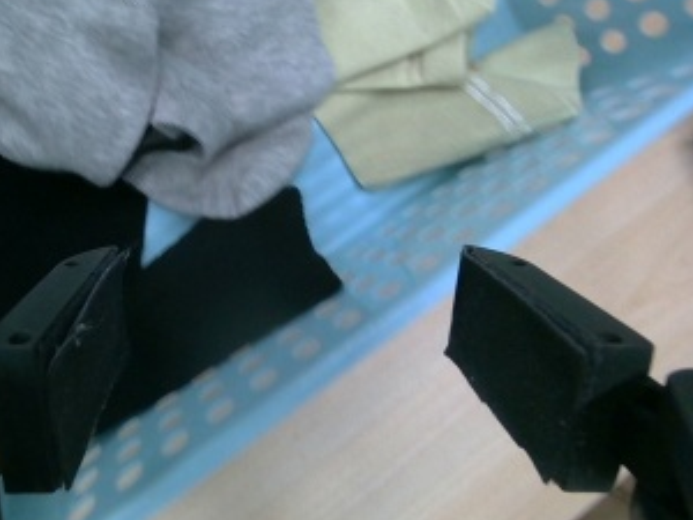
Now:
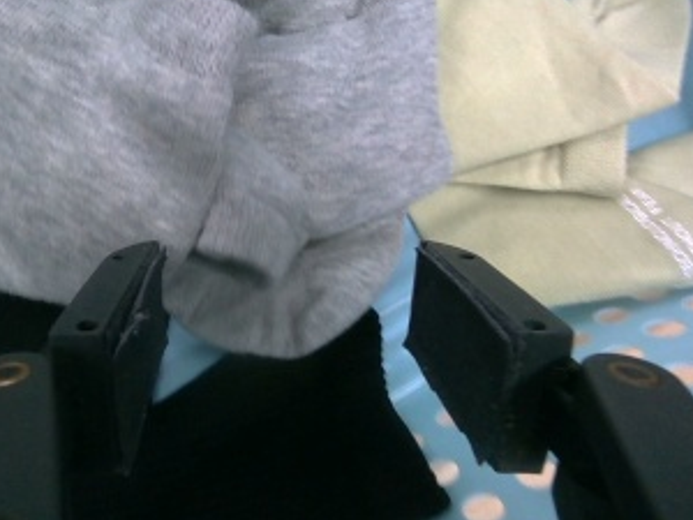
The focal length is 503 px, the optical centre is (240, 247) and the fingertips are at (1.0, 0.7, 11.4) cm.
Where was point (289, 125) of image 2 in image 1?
[210, 51]
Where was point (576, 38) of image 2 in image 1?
out of view
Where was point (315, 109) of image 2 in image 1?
[226, 38]
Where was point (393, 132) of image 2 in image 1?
[286, 51]
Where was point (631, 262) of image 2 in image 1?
[472, 128]
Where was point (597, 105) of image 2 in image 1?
[437, 20]
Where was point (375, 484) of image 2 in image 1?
[297, 286]
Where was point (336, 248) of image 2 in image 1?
[258, 139]
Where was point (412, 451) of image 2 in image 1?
[321, 263]
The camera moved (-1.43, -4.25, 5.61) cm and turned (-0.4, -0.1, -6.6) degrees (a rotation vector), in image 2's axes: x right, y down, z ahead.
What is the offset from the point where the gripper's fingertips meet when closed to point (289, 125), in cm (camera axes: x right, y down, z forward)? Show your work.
In image 1: (210, 51)
Lens distortion: small
With the camera's turn undone = (210, 51) rotated by (0.4, 0.1, 6.6) degrees = (234, 45)
Parallax in y = 45 - 125 = -80 px
Pixels from centre = 45 - 247 = -202 px
Depth = (focal length × move down - pixels from centre × move ahead) / parallax = (503 × (-4.25) - (-202) × 5.61) / (-80) = (-2137.75 - (-1133.22)) / (-80) = -1004.53 / (-80) = 12.6 cm
Right of the camera = (x - centre x) × depth / focal length = (289 - 240) × 12.6 / 503 = 1.2 cm
Down from the camera = (y - centre y) × depth / focal length = (125 - 247) × 12.6 / 503 = -3.1 cm
From the fingertips = (right, down, depth) - fingertips = (1.2, -3.1, 12.6) - (1.0, 0.7, 11.4) = (0.2, -3.8, 1.2) cm
Between the fingers? no
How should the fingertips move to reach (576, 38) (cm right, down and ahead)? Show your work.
In image 1: out of view, so can't triangulate
Estimated depth ≈ 14.9 cm
Right of the camera ≈ 10.1 cm
Down from the camera ≈ -6.3 cm
From the fingertips = (right, down, depth) - fingertips = (10.1, -6.3, 14.9) - (1.0, 0.7, 11.4) = (9.1, -7.0, 3.5) cm
Between the fingers? no
